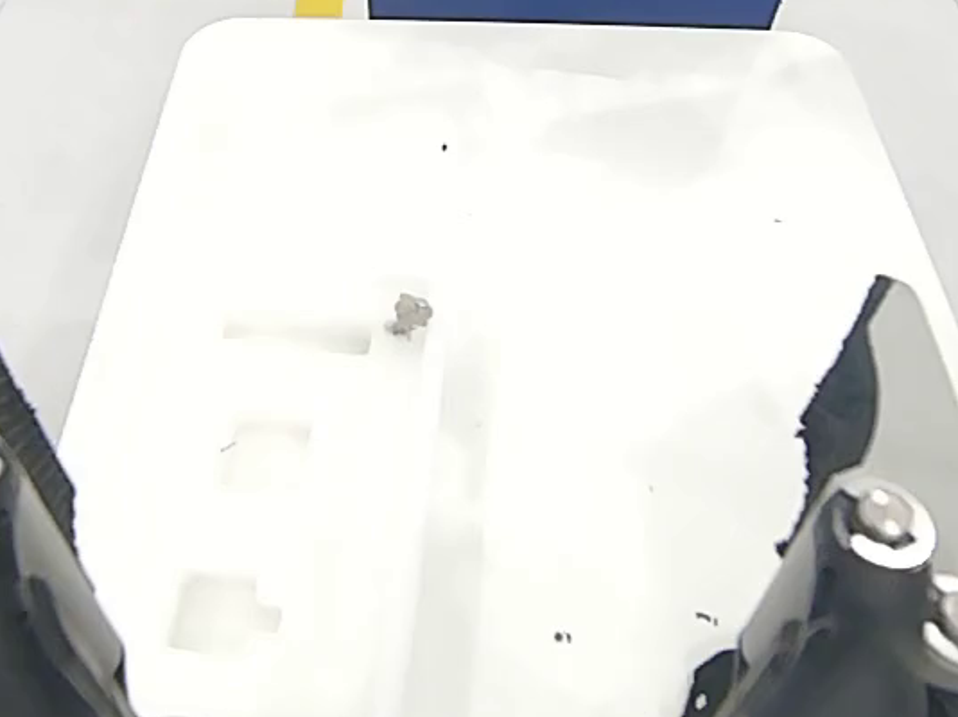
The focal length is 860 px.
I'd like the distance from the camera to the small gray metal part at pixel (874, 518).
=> 0.081 m.
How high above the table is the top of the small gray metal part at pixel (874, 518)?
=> 0.420 m.
